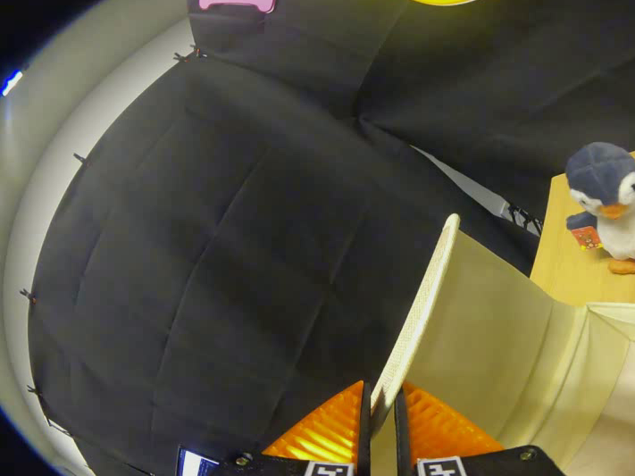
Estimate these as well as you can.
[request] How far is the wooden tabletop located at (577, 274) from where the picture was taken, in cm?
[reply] 38.8 centimetres
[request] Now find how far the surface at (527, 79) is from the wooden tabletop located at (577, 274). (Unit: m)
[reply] 0.478 metres
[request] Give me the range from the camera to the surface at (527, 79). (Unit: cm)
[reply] 40.8 centimetres
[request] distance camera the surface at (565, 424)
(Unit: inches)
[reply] 5.5 inches
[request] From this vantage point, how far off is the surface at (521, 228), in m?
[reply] 0.849 metres
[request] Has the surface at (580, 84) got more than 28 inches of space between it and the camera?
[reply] no
